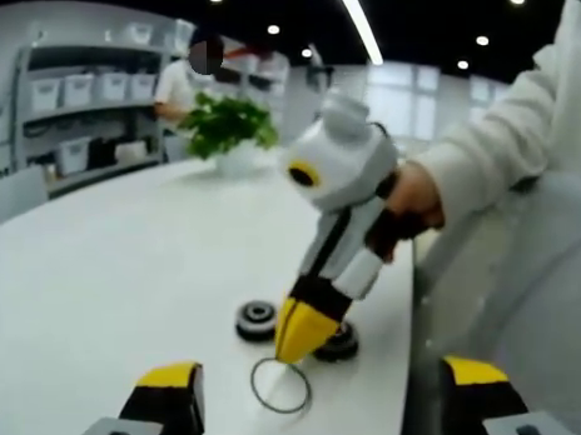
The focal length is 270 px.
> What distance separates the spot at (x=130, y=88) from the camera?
180.7 cm
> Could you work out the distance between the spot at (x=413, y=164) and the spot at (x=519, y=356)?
18.2 cm
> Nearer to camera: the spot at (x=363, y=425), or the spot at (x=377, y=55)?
the spot at (x=363, y=425)
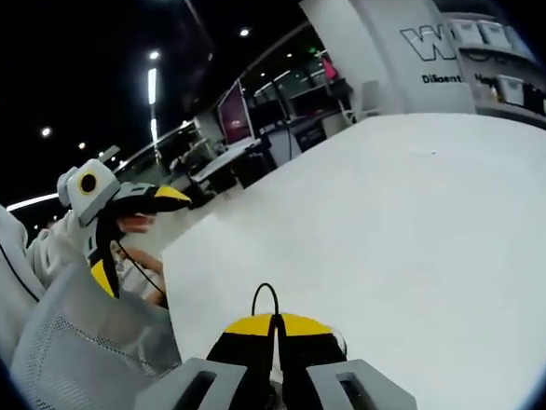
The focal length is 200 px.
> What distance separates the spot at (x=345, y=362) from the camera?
4.8 cm
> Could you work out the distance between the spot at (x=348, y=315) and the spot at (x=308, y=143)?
217.5 cm
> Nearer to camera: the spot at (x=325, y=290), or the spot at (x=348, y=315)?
the spot at (x=348, y=315)
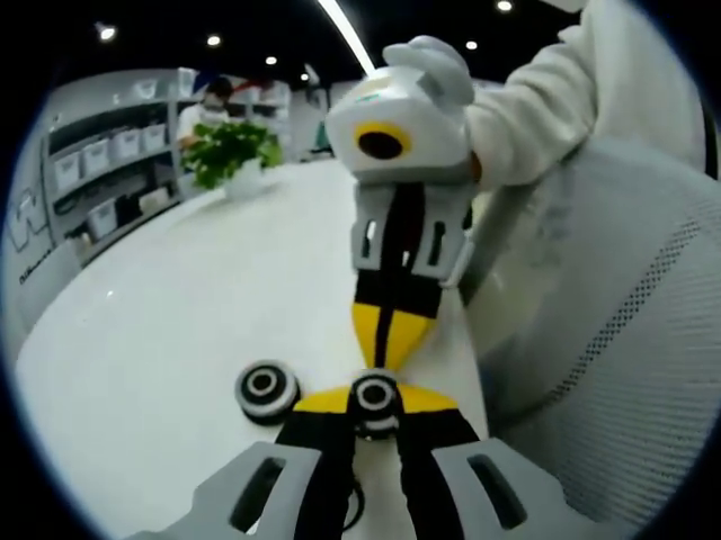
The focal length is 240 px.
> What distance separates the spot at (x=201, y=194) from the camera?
105.3 cm
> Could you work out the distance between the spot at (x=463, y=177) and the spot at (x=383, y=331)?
10.5 cm
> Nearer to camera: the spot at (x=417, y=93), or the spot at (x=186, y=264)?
the spot at (x=417, y=93)
